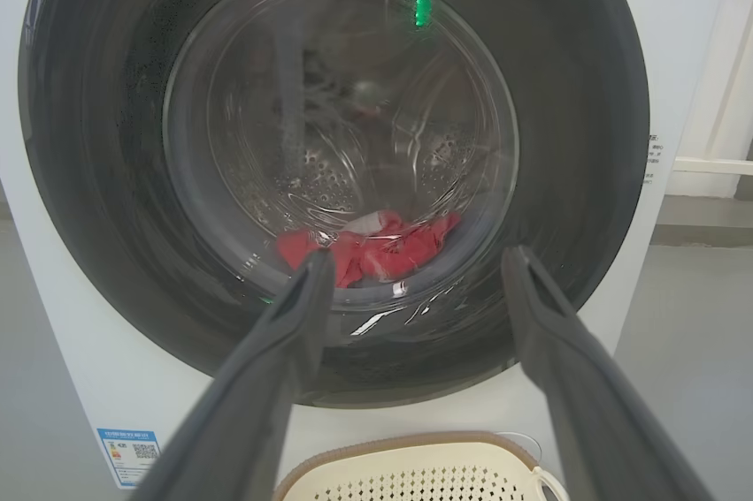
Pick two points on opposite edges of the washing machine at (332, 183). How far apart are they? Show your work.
Physical size ≈ 59.4 cm
Opposite edges: (3, 183), (664, 183)
Size in pixels = 664 - 3 = 661 px
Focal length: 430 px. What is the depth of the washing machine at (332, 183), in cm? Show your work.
Depth = focal length · physical size / size in pixels = 430 · 59.4 / 661 = 38.6 cm
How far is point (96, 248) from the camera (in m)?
0.361
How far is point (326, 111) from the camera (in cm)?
42.1
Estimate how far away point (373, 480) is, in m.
0.510
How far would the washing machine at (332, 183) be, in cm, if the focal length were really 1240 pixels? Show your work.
Depth = focal length · physical size / size in pixels = 1240 · 59.4 / 661 = 111.4 cm
